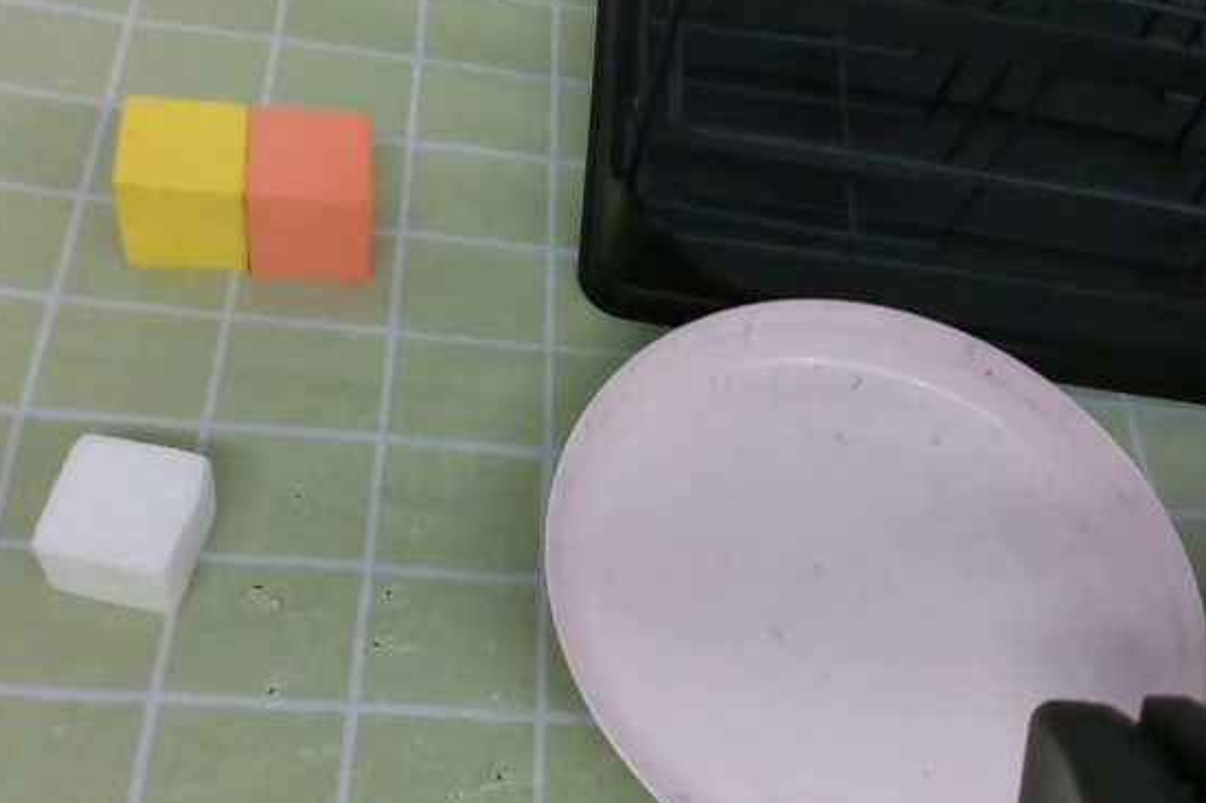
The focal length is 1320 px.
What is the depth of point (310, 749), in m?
0.339
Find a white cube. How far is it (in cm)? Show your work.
Pixel: (123, 523)
Edges: (104, 602), (144, 443)
Span in the image = √((144 - 104)² + (602 - 443)²) = 164 px
Physical span ≈ 4.3 cm
Distance from the camera = focal length · physical span / span in the image = 1320 · 4.3 / 164 = 34.6 cm
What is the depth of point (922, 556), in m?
0.402
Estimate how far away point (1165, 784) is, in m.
0.094
